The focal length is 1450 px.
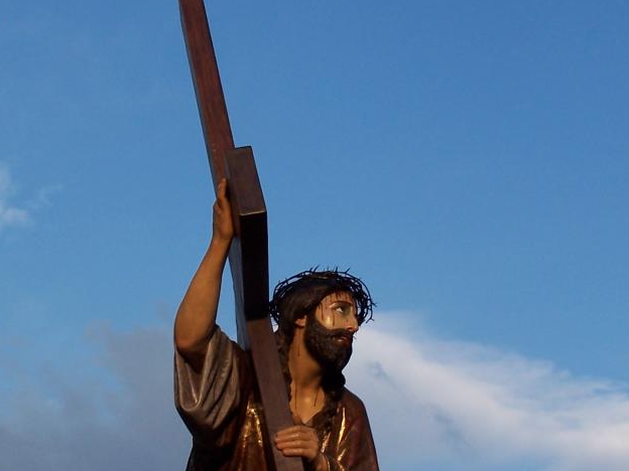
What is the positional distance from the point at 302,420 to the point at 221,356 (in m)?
0.51

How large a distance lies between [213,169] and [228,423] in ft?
3.17

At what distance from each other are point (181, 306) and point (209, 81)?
0.97m

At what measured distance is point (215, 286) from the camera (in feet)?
17.2

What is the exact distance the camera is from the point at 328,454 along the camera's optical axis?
5594 mm

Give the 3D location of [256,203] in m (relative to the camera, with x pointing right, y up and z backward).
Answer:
(-0.20, 0.11, -5.09)

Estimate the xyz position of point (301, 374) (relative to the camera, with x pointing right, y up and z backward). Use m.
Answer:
(-0.05, -0.55, -5.68)

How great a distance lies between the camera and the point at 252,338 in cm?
540

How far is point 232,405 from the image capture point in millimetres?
5358

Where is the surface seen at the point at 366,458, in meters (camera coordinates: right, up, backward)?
(0.20, -0.86, -5.59)

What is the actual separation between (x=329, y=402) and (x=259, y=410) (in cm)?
34

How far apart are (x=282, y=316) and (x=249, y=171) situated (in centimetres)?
77

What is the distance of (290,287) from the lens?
576 centimetres

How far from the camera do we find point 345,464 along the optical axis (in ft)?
18.2

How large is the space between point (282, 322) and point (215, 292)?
1.77ft

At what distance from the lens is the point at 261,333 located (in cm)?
543

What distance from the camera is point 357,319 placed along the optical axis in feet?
18.6

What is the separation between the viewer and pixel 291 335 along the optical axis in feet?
18.7
